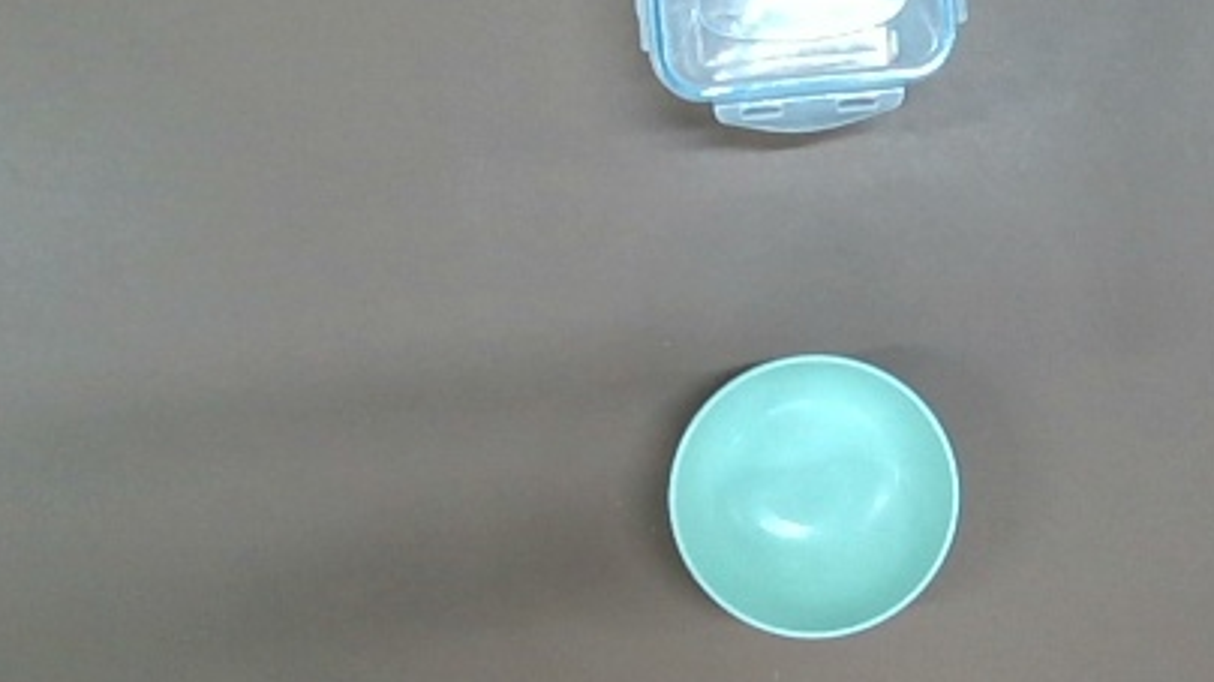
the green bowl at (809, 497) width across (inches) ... 5.4
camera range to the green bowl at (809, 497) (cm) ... 58.1
